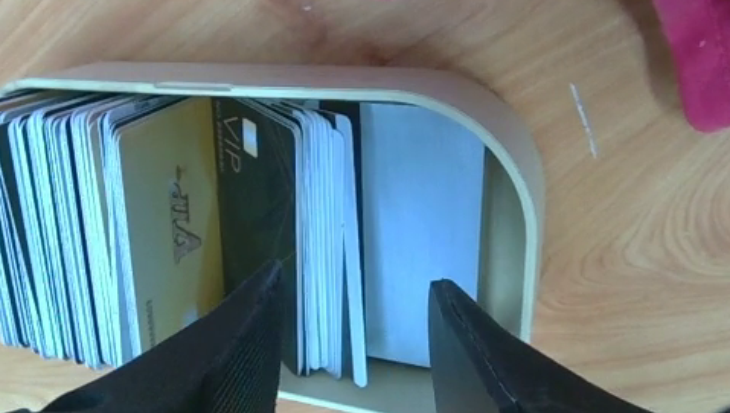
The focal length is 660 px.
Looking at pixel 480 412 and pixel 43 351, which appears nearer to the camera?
pixel 480 412

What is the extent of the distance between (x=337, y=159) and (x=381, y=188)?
2.0cm

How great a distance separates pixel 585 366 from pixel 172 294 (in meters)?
0.14

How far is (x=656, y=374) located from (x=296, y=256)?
123mm

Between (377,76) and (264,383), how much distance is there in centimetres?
9.5

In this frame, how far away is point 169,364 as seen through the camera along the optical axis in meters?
0.09

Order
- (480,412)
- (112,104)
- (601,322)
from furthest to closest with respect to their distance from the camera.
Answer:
(601,322) > (112,104) > (480,412)

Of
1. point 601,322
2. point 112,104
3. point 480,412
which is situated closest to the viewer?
point 480,412

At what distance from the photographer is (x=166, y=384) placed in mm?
84

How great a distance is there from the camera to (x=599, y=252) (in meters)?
0.20

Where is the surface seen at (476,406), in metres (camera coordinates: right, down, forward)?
(0.014, 0.026, 0.086)

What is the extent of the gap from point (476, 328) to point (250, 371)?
0.04 m

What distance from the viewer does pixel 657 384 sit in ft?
0.70

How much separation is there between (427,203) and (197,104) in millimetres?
81

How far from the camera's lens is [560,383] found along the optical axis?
0.283ft

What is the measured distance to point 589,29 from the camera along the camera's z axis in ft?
0.60

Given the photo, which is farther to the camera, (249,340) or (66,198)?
(66,198)

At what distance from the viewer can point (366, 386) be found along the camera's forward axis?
0.688 ft

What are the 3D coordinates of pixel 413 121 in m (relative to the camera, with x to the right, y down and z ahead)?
(0.014, -0.024, 0.185)

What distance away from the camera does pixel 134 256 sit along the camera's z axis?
0.19 m

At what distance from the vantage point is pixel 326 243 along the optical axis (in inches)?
7.64

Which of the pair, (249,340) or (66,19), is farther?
(66,19)

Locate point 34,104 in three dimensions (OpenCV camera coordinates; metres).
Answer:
(-0.100, -0.031, 0.196)
